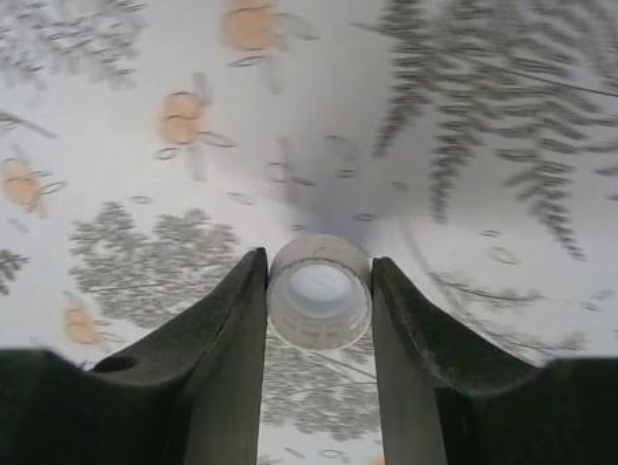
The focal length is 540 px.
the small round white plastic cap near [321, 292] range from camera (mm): 147
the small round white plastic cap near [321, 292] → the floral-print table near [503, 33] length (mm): 82
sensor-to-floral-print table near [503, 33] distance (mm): 130
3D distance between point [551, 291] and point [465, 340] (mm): 95
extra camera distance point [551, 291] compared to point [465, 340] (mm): 80
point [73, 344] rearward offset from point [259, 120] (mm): 60
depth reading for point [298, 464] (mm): 228
